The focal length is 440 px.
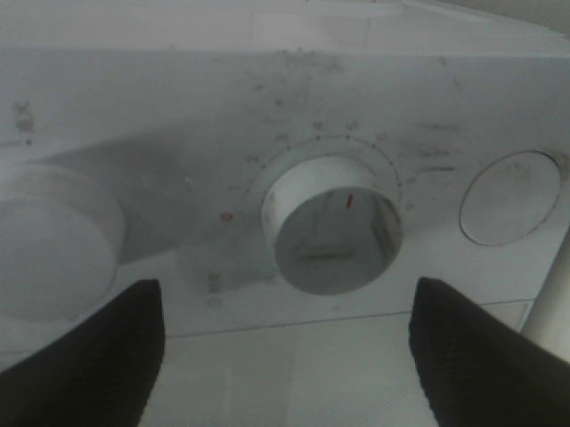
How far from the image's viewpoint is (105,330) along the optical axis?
89 millimetres

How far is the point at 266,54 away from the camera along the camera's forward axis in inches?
4.20

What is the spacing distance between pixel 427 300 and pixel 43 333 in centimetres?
11.1

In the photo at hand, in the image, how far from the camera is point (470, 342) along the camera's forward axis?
8.9cm

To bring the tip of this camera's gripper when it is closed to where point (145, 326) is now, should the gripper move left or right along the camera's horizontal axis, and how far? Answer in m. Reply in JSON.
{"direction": "left", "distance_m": 0.034}

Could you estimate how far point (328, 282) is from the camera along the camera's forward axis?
0.12 meters

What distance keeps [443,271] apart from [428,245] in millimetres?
15

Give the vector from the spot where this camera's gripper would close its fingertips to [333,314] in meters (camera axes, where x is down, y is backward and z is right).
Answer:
(0.010, -0.035, 0.017)

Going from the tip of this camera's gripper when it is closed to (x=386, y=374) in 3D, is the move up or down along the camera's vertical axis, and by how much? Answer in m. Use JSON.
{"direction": "down", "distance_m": 0.040}

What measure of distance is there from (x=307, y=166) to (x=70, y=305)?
69 millimetres

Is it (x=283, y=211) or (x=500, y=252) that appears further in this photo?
(x=500, y=252)

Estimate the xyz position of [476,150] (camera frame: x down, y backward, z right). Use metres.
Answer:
(-0.014, -0.133, 0.057)

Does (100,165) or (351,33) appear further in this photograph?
(351,33)

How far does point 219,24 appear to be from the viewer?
0.423 feet

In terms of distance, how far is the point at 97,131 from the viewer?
0.351ft

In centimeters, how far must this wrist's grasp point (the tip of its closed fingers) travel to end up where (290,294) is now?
2.6

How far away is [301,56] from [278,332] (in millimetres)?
94

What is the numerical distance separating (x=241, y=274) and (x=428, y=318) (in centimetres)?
5.7

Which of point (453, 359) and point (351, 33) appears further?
point (351, 33)

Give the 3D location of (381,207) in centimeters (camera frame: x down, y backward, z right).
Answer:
(0.3, -11.6, 2.5)

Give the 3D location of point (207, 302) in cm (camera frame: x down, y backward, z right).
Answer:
(3.4, -14.1, -2.4)

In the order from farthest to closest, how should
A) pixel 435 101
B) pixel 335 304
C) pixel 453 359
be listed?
1. pixel 335 304
2. pixel 435 101
3. pixel 453 359

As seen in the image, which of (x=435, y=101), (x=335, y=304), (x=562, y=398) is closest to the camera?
(x=562, y=398)

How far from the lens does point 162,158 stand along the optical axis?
0.372ft

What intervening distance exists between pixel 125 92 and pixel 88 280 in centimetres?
4.6

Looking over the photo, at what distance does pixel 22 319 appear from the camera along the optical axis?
0.357ft

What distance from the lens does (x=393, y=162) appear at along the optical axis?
129mm
